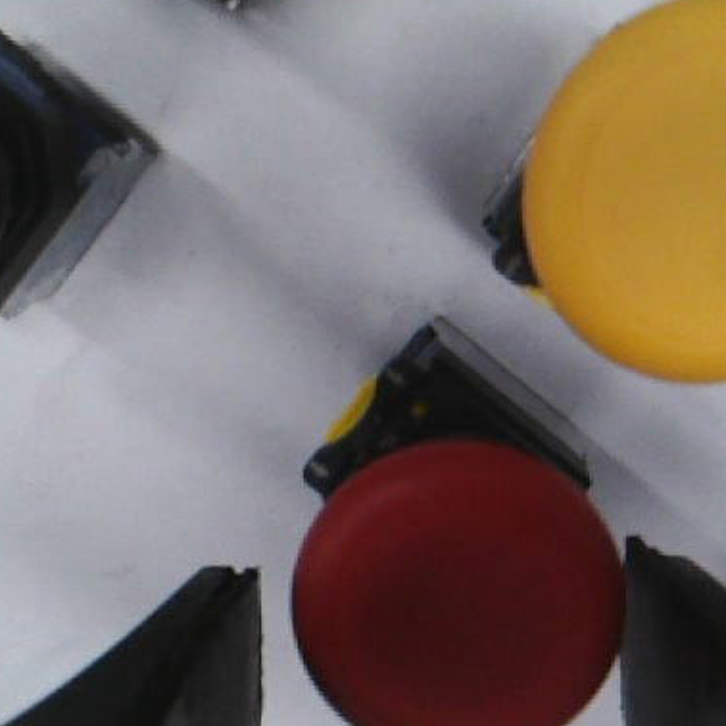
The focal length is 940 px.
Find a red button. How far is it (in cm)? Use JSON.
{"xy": [458, 579], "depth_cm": 10.5}
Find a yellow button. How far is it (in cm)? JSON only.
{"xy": [717, 171], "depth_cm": 9.4}
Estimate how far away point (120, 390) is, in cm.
17.8
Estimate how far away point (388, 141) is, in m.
0.17
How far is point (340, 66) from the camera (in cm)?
16.3
